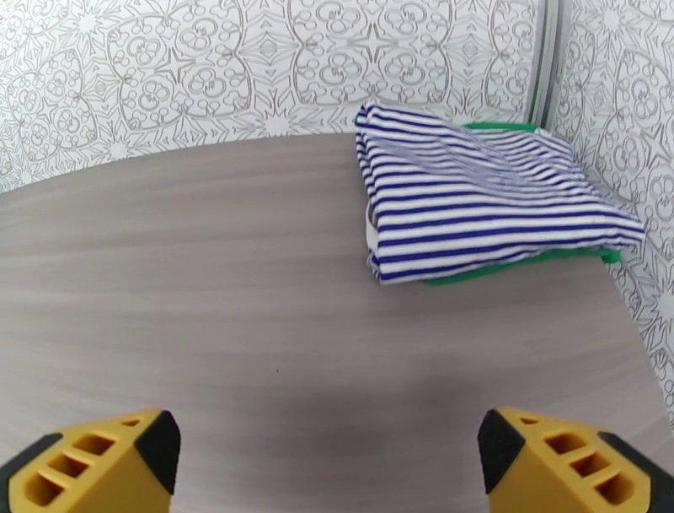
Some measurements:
Of the table @ x=211, y=279 and the surface at x=147, y=372, the camera is farther from the table @ x=211, y=279.
Of the surface at x=276, y=362 and the surface at x=591, y=200, the camera is farther from the surface at x=591, y=200.
Of the surface at x=149, y=406 and the surface at x=406, y=224, the camera is farther from the surface at x=406, y=224.
The surface at x=240, y=319 lies at roughly 0.221 m from the camera.
